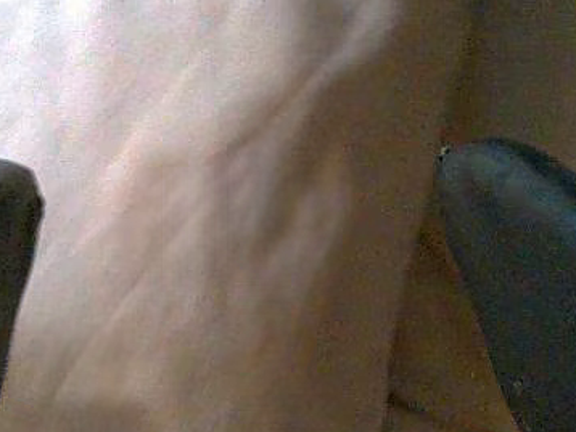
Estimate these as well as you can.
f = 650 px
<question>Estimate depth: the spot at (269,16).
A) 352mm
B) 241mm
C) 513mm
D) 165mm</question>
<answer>D) 165mm</answer>
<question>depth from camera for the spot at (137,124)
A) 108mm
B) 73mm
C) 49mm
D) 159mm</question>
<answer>D) 159mm</answer>
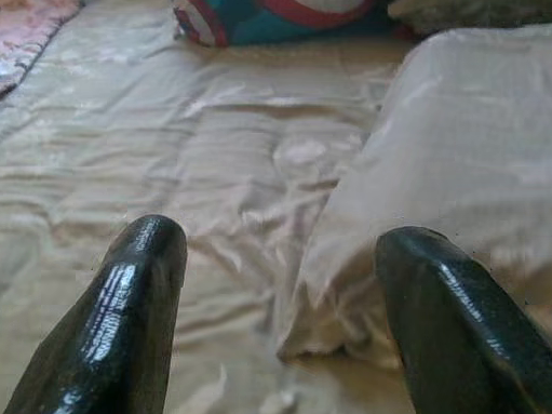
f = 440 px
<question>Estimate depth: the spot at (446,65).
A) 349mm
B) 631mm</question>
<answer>B) 631mm</answer>
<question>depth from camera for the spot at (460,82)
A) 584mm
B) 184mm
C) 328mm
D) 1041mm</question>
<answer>A) 584mm</answer>
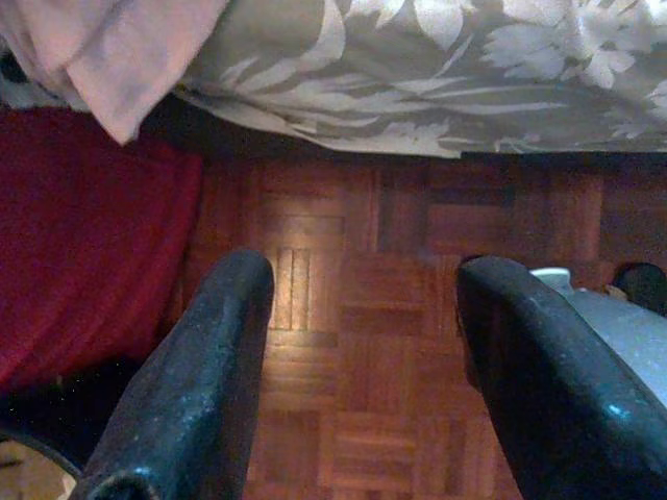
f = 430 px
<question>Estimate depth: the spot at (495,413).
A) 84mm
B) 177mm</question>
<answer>A) 84mm</answer>
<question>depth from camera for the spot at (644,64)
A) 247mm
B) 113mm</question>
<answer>A) 247mm</answer>
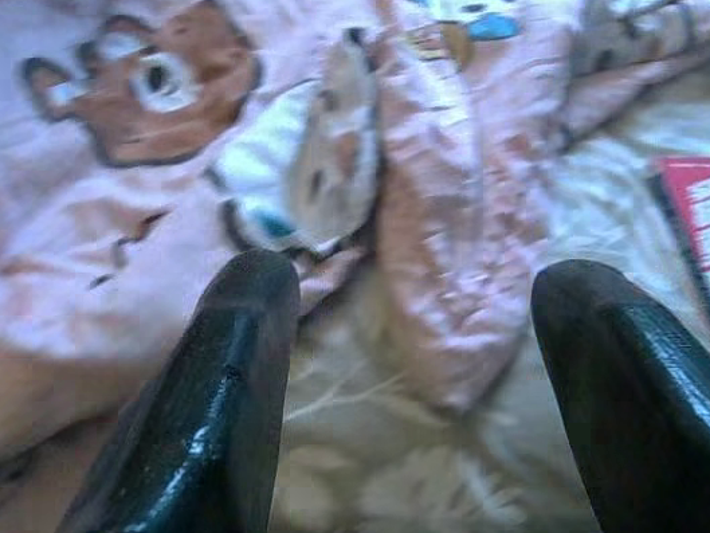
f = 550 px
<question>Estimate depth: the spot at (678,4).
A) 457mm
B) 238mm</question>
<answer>A) 457mm</answer>
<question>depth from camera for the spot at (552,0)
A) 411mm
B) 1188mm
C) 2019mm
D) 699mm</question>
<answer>A) 411mm</answer>
